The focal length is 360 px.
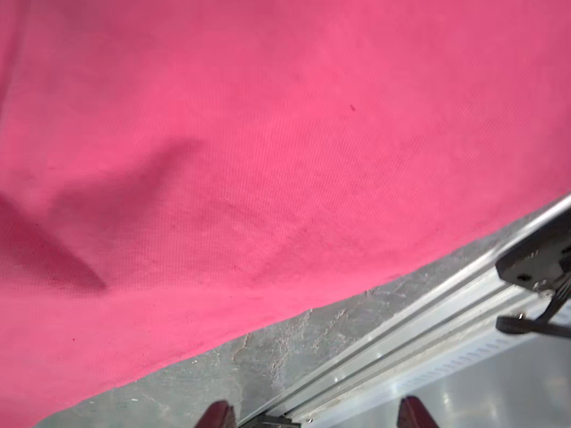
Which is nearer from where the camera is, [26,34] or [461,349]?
[26,34]

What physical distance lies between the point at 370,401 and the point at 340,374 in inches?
3.75

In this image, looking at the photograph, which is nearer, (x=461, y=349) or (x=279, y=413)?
(x=461, y=349)

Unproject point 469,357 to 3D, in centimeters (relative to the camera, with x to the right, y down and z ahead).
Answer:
(17.4, 12.6, 32.3)

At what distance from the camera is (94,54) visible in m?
0.132

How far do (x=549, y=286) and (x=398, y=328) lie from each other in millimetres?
113

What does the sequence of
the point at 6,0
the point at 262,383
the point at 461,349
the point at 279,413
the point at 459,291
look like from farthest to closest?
the point at 279,413 > the point at 262,383 > the point at 461,349 > the point at 459,291 > the point at 6,0

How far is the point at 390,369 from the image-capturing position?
354 mm

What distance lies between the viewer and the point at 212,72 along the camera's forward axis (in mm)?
132

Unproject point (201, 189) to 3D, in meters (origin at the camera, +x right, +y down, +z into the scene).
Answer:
(-0.035, -0.009, 0.158)

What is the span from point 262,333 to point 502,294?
186 mm

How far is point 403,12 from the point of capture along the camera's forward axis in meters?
0.116

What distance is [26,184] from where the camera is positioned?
0.533ft

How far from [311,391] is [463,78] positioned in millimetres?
365

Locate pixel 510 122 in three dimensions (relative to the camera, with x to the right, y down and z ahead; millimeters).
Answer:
(90, -34, 139)

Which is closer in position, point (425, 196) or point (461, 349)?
point (425, 196)

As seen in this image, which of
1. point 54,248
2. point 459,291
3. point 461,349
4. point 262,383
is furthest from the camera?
point 262,383

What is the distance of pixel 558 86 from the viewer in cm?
12.7

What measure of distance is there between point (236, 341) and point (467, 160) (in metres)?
0.232

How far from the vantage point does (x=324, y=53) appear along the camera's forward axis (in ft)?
0.412

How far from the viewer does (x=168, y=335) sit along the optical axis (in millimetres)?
297

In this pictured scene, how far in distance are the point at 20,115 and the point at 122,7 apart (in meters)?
0.061

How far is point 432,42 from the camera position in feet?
0.398
